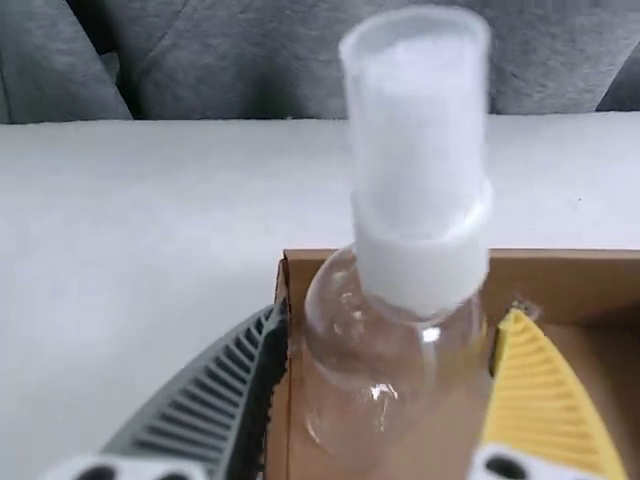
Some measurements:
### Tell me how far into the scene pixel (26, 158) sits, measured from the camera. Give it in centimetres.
31cm

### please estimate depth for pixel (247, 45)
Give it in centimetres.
33cm

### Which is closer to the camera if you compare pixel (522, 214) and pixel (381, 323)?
Pixel (381, 323)

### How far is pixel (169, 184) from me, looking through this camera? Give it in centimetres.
30cm

